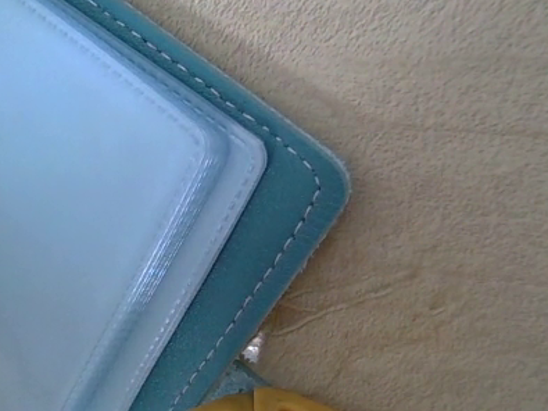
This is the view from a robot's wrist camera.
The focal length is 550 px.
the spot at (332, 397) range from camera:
88 millimeters
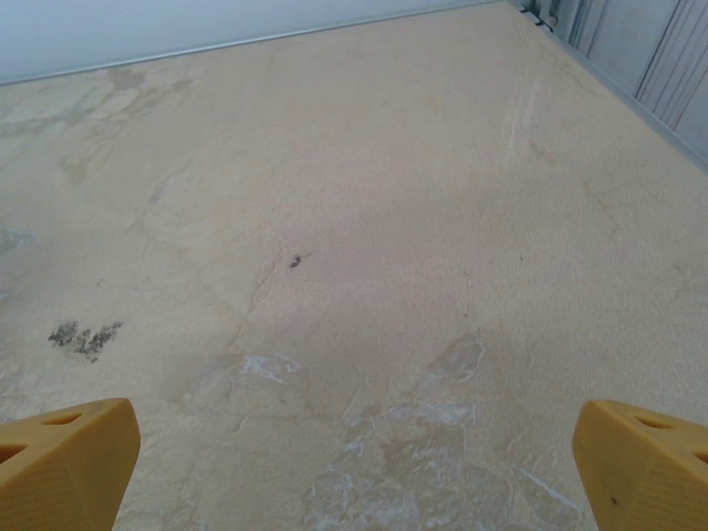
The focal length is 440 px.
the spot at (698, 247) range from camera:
198 millimeters
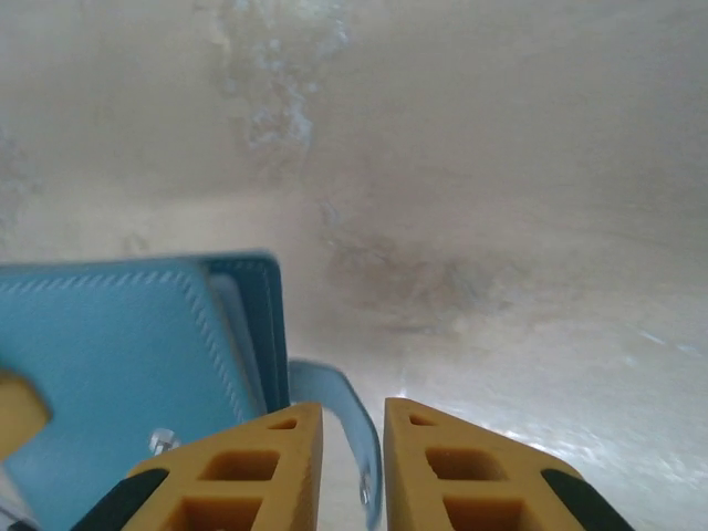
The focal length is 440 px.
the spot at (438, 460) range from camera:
72 millimeters
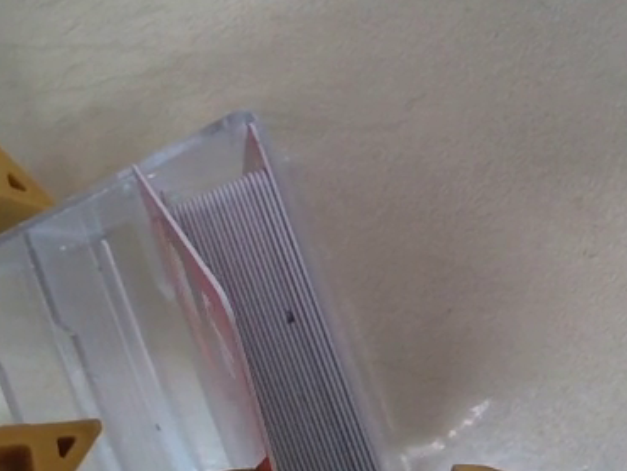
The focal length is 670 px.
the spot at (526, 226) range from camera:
164 millimeters
